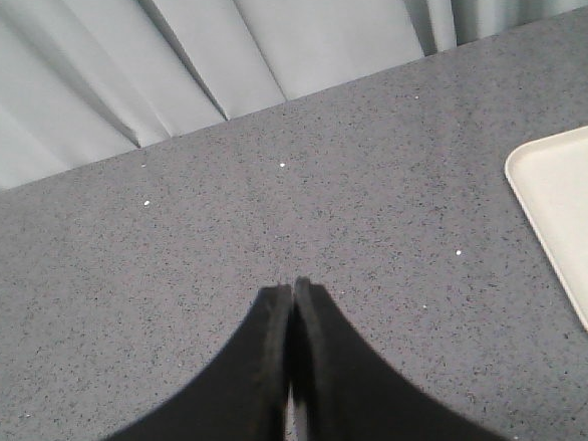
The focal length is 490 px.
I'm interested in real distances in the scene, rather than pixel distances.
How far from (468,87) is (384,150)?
12.7cm

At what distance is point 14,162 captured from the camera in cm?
72.3

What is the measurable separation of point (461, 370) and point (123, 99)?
20.52 inches

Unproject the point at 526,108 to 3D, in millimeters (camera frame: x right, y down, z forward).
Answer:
(249, -120, 530)

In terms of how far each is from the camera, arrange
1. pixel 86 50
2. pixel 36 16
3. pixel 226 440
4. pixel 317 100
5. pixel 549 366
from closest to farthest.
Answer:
pixel 226 440 → pixel 549 366 → pixel 36 16 → pixel 86 50 → pixel 317 100

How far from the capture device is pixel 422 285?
0.446 meters

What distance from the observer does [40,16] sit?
0.555 meters

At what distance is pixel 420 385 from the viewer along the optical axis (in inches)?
15.49

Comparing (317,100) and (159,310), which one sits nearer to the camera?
(159,310)

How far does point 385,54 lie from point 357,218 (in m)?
0.248

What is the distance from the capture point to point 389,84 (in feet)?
2.058

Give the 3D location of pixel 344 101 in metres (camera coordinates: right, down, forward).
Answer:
(0.066, -0.154, 0.635)

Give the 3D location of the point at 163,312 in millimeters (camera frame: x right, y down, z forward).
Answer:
(-138, 97, 523)

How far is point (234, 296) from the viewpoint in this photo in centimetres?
50.6

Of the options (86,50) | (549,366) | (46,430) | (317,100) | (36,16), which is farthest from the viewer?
(317,100)

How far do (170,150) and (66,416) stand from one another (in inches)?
14.03

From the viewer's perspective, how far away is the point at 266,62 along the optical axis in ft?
2.088

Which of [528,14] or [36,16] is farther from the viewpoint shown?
[528,14]

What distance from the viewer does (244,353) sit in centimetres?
8.6

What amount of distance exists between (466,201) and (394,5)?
0.264 metres

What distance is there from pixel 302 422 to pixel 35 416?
50.3cm

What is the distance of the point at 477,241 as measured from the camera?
454 millimetres

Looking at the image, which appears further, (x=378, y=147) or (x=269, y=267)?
(x=378, y=147)
